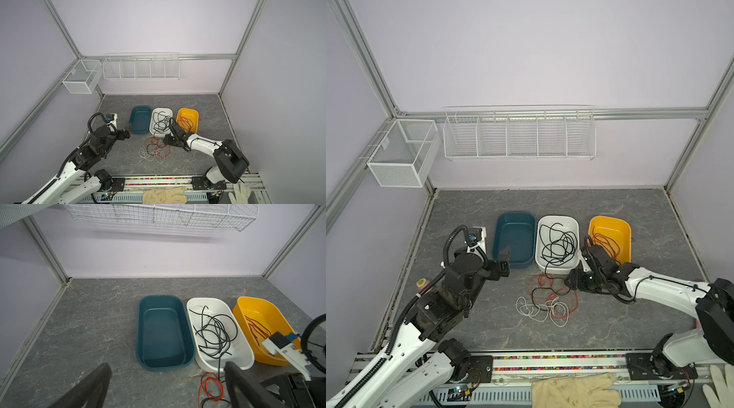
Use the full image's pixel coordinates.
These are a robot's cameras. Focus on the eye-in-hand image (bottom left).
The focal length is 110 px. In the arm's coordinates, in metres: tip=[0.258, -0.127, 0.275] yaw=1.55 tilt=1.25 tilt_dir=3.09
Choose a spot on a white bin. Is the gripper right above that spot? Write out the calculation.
White bin: at (247, 359)
Going straight down, the gripper lands at: (152, 407)
Error right in the image ~ 0.261 m
Error up in the image ~ 0.094 m
Image right, in the arm's axes = (cos(yaw), sin(yaw)) = (cos(1.55), sin(1.55)) = (0.021, 1.000)
Image up, in the arm's axes = (-sin(yaw), cos(yaw)) = (-1.000, 0.021)
Move = error right * image right + error up * image up = 0.261 * (0.021, 1.000) + 0.094 * (-1.000, 0.021) = (-0.089, 0.263) m
Target = tip + move = (0.258, -0.127) + (-0.089, 0.263) = (0.169, 0.136) m
Length of the move = sqrt((-0.089)**2 + 0.263**2) = 0.278 m
Lined up (within 0.02 m)? 0.278 >= 0.02, so no
